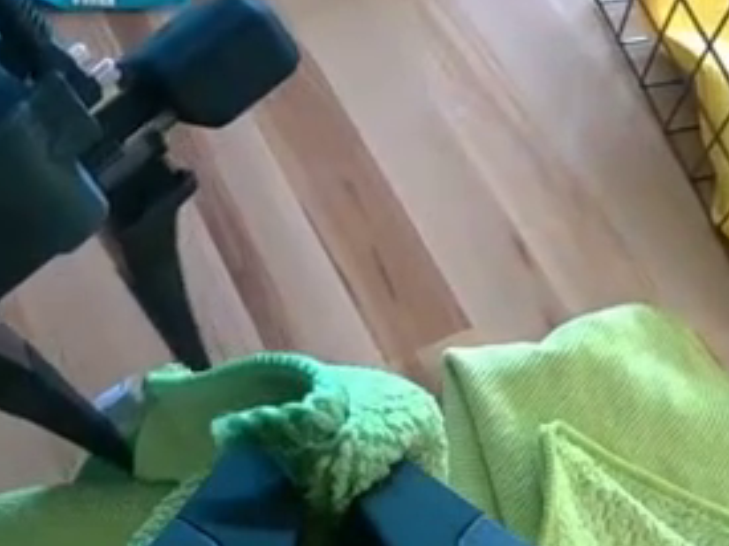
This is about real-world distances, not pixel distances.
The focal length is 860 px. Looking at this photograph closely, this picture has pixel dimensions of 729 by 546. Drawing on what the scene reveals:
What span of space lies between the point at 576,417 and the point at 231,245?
0.16m

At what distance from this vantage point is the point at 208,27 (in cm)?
19.8

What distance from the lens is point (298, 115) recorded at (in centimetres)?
42.2

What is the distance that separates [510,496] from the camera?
0.33 meters

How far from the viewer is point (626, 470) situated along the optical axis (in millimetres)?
353

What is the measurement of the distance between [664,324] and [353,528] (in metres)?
0.33

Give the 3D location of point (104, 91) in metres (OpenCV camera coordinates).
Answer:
(-0.065, -0.045, 0.208)

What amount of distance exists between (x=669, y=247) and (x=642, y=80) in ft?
0.32

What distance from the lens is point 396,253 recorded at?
39.7 cm

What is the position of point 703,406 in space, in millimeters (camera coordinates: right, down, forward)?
(136, 55, 376)

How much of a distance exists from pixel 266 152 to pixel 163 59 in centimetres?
20.8

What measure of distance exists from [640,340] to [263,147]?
0.18 m

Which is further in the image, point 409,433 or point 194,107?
point 194,107

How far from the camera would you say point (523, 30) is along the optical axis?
474 mm

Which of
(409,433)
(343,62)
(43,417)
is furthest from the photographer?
(343,62)

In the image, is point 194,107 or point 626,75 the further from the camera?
point 626,75

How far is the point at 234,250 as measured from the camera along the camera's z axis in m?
0.38

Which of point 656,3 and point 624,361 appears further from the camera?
point 656,3

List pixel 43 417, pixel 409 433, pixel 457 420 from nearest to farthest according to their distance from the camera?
pixel 409 433
pixel 43 417
pixel 457 420

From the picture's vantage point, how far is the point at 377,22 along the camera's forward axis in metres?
0.46

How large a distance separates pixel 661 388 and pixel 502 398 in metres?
0.07

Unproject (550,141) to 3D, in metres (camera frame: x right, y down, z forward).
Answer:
(0.088, -0.064, 0.443)

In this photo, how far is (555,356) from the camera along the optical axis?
362 millimetres
